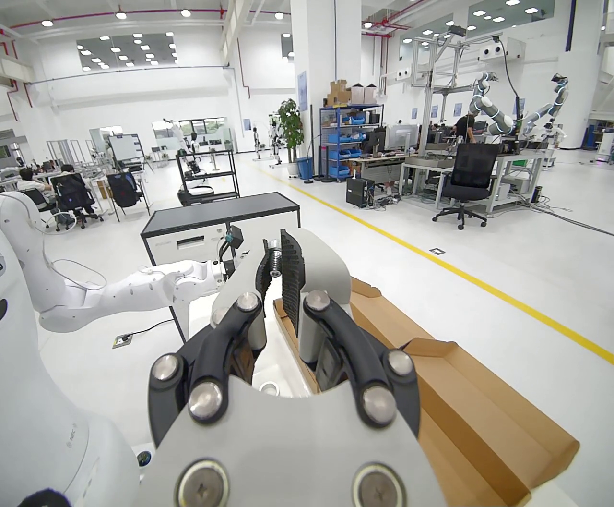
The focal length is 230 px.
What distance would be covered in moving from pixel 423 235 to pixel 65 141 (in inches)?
286.95

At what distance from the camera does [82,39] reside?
4762 mm

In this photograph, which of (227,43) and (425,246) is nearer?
(425,246)

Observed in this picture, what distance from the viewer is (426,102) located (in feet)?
12.527

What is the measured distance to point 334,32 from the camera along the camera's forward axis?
12.848 feet

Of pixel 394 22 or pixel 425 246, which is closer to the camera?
pixel 425 246

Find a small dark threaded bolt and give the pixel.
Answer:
[275,260]

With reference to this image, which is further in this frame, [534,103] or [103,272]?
[534,103]

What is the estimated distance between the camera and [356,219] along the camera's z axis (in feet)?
11.359

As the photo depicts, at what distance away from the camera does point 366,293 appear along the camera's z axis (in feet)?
3.015

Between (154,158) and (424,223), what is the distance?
652.5 centimetres

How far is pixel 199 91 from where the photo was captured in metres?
5.956

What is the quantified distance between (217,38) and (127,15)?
6.584ft

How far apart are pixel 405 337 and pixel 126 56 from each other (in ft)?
26.293

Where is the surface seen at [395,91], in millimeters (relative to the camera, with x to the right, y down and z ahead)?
(2542, -3910, 5673)

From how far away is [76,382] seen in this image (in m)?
1.332

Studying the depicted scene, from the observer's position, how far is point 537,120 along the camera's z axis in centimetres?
328.4

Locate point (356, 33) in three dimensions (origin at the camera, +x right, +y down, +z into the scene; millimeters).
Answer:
(1103, -3834, 3967)
